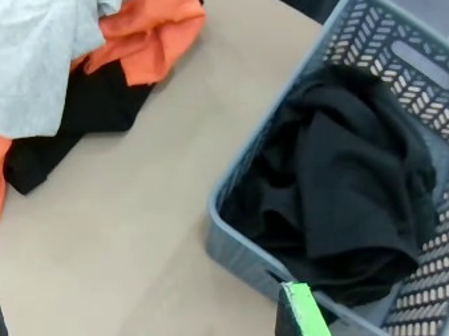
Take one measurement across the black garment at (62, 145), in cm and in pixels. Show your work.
Actual size ~ 16.1 cm
Opposite edges: (22, 192), (124, 74)
Size in the image = sqrt((124 - 22)**2 + (192 - 74)**2) = 156 px
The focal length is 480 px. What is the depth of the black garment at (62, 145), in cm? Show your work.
Distance = focal length * actual size / size in the image = 480 * 16.1 / 156 = 49.5 cm
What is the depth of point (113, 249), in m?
0.464
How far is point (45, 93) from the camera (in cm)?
43.0
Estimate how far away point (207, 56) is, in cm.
55.0
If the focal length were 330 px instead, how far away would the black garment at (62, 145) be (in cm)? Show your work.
Distance = focal length * actual size / size in the image = 330 * 16.1 / 156 = 34.1 cm
